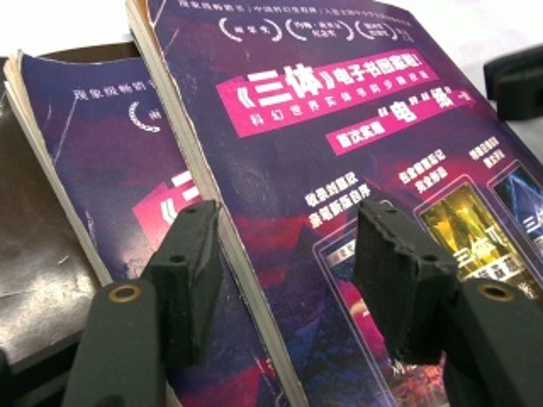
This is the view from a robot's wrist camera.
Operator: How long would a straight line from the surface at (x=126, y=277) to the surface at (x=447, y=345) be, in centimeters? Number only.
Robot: 7.7
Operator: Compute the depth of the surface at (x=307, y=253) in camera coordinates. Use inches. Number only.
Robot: 4.6
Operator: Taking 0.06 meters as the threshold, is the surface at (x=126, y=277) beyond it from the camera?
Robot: yes
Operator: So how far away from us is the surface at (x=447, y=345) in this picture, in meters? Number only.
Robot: 0.071
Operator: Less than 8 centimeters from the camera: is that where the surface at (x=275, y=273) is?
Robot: no
